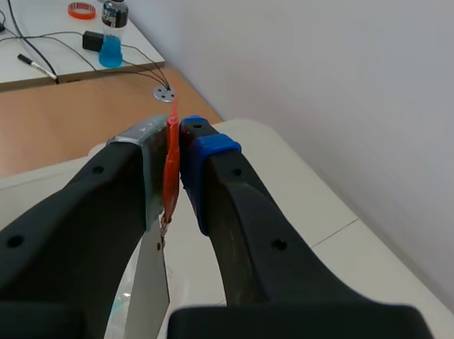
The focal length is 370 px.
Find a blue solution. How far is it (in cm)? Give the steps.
Position in the image: (110, 56)
Opposite edges: (110, 35), (110, 67)
Span in the image = 67 - 35 = 32 px
Physical span ≈ 9.3 cm
Depth = focal length × physical span / span in the image = 370 × 9.3 / 32 = 107.5 cm
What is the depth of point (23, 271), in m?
0.057
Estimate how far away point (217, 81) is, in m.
1.022
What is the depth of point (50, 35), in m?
1.116
